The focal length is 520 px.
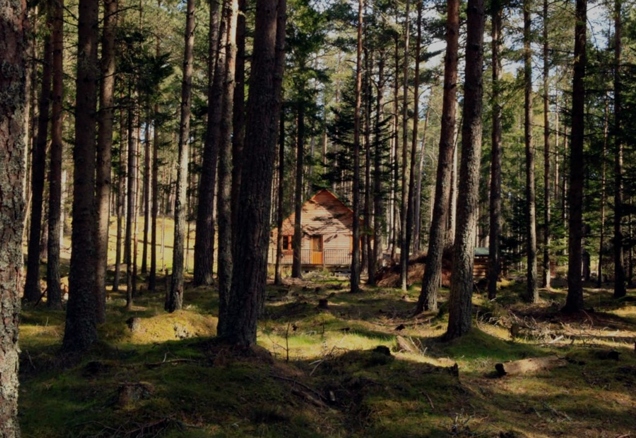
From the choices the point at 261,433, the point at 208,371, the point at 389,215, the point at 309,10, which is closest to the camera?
the point at 261,433

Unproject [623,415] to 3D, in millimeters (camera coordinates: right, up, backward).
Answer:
(4340, -2789, -7256)

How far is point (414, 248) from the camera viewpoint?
1321 inches

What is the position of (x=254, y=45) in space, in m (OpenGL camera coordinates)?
(-0.96, 2.64, -7.97)

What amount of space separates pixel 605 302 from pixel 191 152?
36507 millimetres

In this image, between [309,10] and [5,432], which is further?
[309,10]

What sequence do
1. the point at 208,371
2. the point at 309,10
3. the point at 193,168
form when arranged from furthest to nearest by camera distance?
the point at 193,168 → the point at 309,10 → the point at 208,371

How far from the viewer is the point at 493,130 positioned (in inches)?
731

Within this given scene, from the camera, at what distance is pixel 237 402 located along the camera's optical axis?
6.14 m

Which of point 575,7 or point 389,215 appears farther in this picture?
point 389,215

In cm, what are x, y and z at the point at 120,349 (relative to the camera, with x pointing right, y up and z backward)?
(-350, -230, -927)

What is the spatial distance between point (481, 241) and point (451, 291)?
4908cm

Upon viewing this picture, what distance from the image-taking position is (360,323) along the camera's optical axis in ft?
44.0

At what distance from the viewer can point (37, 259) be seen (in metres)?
15.9

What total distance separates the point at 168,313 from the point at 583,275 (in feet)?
114

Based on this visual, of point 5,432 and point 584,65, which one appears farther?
point 584,65

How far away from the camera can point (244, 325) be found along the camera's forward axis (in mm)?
7486

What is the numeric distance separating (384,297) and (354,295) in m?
1.61

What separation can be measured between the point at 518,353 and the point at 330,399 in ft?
17.3

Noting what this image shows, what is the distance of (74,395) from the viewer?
625 centimetres

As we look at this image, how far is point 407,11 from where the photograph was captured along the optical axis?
24079 mm

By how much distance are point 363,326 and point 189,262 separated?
107 ft

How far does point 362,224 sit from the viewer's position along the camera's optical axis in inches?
1218
